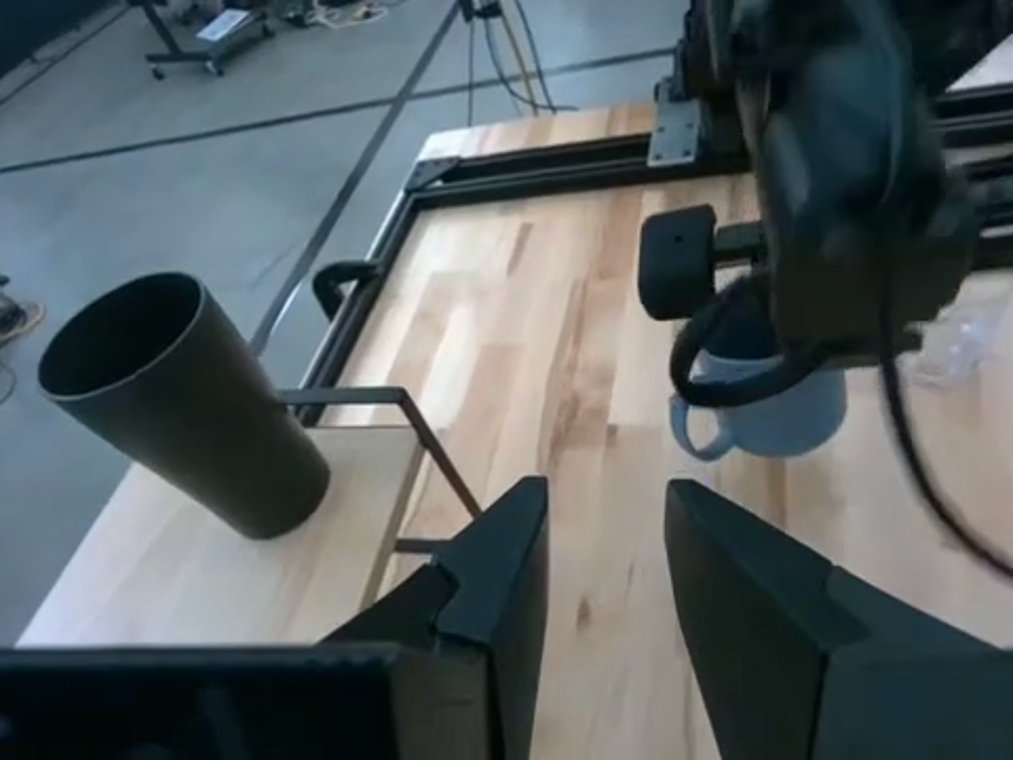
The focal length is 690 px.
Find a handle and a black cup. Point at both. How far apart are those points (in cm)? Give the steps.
Handle: pixel (724, 446), depth ≈ 42.6 cm
Black cup: pixel (148, 368), depth ≈ 26.6 cm
Offset across the image ≈ 27.1 cm
Depth offset = 42.6 − 26.6 = 16.0 cm
Straight-line distance = √(offset across the image² + depth offset²) = √(27.1² + 16.0²) = 31.5 cm
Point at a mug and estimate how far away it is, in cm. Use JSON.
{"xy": [781, 425], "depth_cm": 38.9}
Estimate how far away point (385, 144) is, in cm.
280.8
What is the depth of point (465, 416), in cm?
58.5
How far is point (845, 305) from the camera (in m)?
0.22
